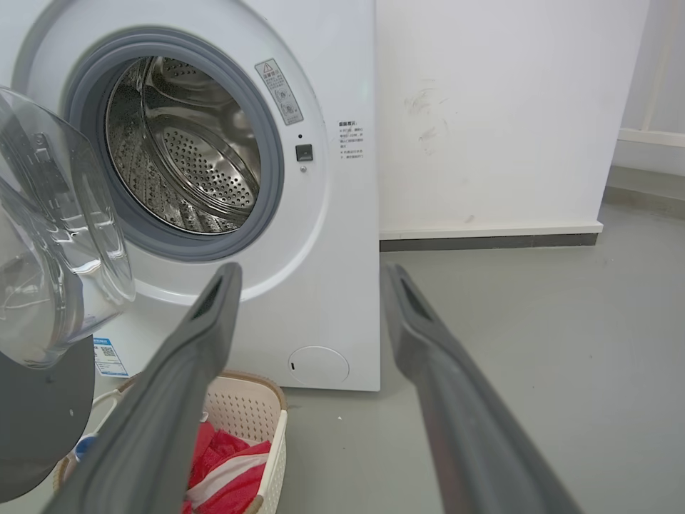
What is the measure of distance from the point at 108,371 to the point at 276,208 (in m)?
0.57

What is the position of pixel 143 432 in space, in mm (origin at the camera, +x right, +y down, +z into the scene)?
(-36, 32, 60)

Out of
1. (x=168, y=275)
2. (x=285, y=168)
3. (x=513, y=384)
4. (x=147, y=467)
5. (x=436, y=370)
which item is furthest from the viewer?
(x=513, y=384)

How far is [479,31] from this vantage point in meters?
0.89

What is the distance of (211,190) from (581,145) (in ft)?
3.32

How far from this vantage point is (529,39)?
895 mm

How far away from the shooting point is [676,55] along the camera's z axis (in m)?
1.26

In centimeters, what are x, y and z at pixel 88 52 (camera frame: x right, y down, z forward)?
(-34.2, -27.7, 43.0)

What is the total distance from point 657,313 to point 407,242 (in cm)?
63.8

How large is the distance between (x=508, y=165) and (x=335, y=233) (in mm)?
752

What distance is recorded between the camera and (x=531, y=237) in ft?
3.77

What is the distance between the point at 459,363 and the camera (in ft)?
0.25

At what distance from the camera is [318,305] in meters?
0.59

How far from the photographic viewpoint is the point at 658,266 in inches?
40.66

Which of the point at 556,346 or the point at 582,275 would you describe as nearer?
the point at 556,346

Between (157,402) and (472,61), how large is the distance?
1.07m

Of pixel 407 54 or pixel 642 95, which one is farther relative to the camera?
pixel 642 95

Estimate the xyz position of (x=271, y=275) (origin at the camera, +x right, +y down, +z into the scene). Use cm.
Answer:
(-12.0, 3.1, 57.9)

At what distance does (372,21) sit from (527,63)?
72.9cm

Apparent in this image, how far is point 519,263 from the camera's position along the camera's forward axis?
110.1cm

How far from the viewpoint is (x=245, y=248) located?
22.12 inches

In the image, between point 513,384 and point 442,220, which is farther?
point 442,220

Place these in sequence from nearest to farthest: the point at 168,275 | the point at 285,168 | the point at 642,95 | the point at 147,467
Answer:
1. the point at 147,467
2. the point at 285,168
3. the point at 168,275
4. the point at 642,95
